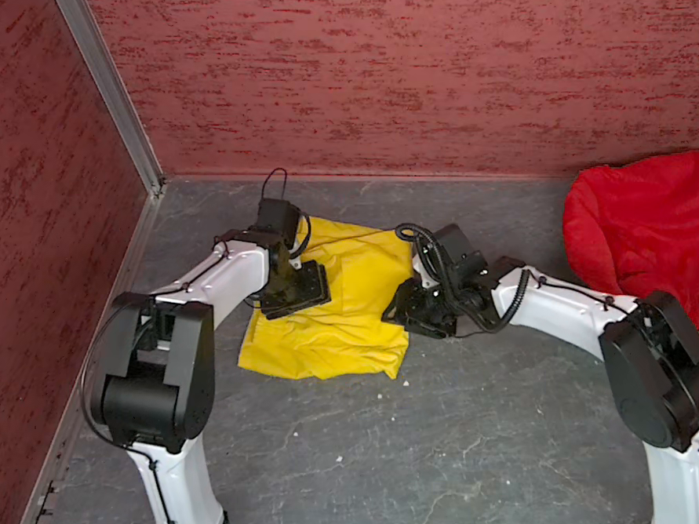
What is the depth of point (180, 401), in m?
0.509
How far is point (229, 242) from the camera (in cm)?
70.6
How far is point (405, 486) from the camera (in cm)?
83.7
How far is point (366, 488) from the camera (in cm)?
83.4
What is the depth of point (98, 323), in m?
1.063
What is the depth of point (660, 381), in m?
0.529
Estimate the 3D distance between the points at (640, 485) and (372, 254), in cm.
56.6
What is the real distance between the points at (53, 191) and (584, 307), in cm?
83.8
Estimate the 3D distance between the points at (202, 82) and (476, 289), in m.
0.698
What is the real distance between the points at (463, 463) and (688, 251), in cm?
55.5
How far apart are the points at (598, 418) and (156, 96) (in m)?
0.993
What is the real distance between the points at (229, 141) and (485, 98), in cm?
54.0
